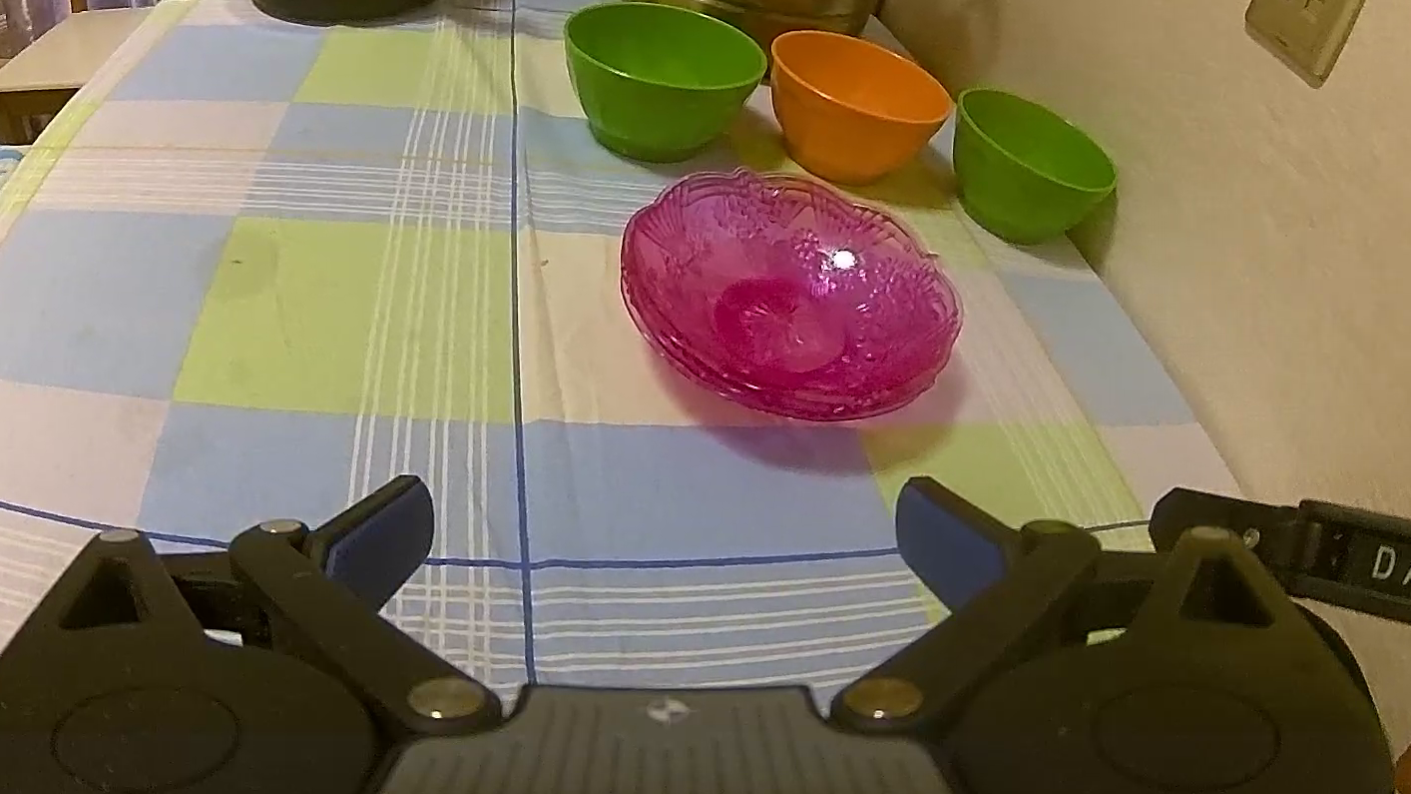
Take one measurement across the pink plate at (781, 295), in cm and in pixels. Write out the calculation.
Physical size ≈ 17.8 cm
Edges: (628, 225), (943, 367)
Size in the image = √((943 - 628)² + (367 - 225)²) = 346 px
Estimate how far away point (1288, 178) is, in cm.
36.1
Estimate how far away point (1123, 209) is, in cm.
52.4
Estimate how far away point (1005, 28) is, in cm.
66.7
